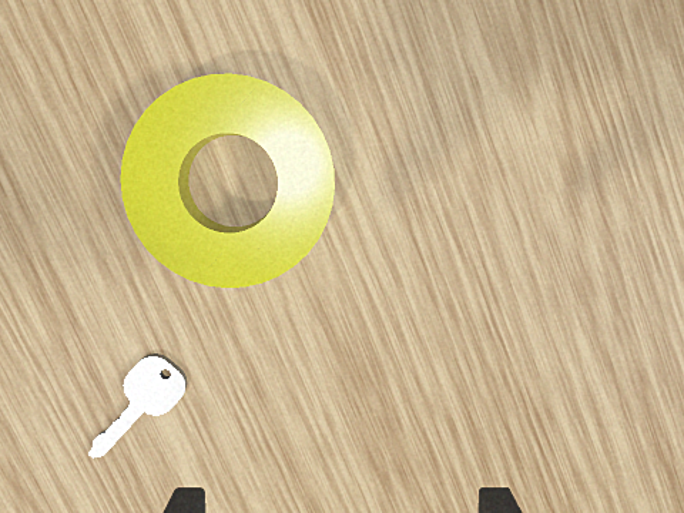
the key near <144, 396> camera distance - 22.5 centimeters
straight-line distance the surface at <137, 29> to the key near <144, 396> - 12.8 centimeters
viewer distance to the surface at <200, 195> - 21.9 centimeters
the surface at <443, 356> camera depth - 23.4 centimeters
